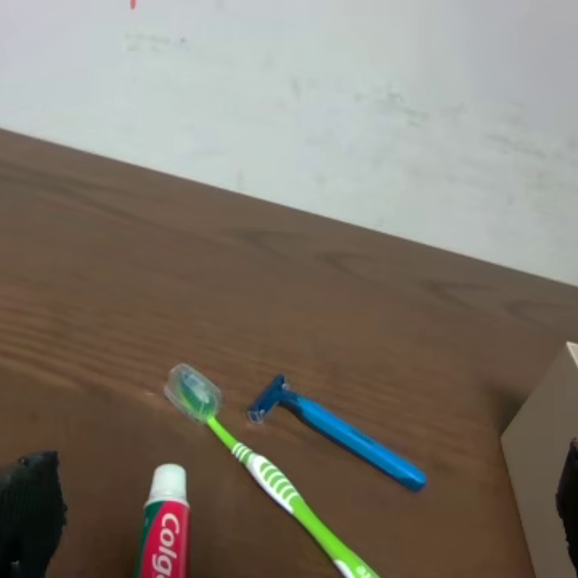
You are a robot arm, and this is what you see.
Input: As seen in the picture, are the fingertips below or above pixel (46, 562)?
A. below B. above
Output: B.
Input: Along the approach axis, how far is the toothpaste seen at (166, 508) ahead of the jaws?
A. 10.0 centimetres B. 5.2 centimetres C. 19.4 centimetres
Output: A.
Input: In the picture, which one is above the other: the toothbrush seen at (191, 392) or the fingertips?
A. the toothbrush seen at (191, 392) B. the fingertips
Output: A.
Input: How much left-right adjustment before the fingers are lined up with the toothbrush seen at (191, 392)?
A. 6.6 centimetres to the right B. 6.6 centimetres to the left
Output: B.
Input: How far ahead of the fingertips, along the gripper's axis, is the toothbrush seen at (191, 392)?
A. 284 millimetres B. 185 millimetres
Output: B.
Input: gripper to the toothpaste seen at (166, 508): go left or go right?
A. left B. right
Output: A.
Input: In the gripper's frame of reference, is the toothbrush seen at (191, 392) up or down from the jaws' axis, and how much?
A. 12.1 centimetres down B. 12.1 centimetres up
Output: A.
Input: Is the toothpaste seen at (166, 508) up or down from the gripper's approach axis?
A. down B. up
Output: A.
